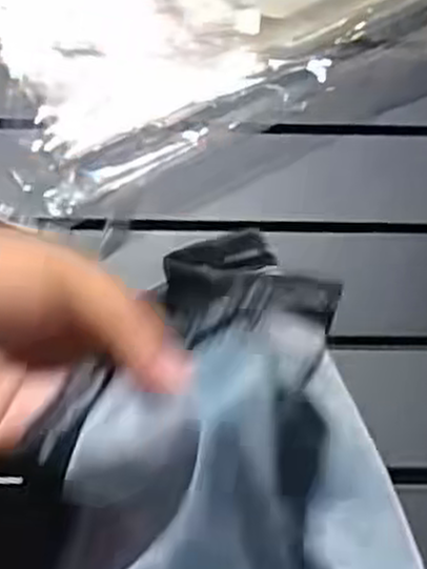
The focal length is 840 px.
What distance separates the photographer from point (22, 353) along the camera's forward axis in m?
0.28

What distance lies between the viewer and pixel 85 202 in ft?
1.26

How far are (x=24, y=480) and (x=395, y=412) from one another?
0.513 feet

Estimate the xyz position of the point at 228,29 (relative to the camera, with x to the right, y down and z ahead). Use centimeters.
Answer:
(0.8, -13.3, 43.2)

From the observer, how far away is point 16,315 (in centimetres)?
27.0

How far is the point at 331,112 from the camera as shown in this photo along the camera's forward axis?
1.400 feet

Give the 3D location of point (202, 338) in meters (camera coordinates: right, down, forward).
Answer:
(-0.004, 0.017, 0.273)

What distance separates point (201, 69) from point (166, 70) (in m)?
0.02

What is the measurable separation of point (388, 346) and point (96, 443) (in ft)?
0.55

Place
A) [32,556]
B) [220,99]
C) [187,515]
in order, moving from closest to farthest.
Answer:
[187,515] < [32,556] < [220,99]

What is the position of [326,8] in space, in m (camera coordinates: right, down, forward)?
(0.060, -0.147, 0.439)

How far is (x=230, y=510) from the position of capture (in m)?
0.26

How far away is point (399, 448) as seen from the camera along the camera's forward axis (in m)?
0.35

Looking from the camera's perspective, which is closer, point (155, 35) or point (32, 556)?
point (32, 556)

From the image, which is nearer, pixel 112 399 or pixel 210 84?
pixel 112 399

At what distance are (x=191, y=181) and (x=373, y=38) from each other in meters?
0.14

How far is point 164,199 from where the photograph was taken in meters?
0.40

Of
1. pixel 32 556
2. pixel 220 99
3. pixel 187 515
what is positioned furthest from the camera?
pixel 220 99

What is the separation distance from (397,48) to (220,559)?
0.993 feet

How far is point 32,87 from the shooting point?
0.43 m

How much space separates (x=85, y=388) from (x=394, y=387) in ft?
0.51

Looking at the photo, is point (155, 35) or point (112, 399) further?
point (155, 35)

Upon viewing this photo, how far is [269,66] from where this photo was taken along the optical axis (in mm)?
415
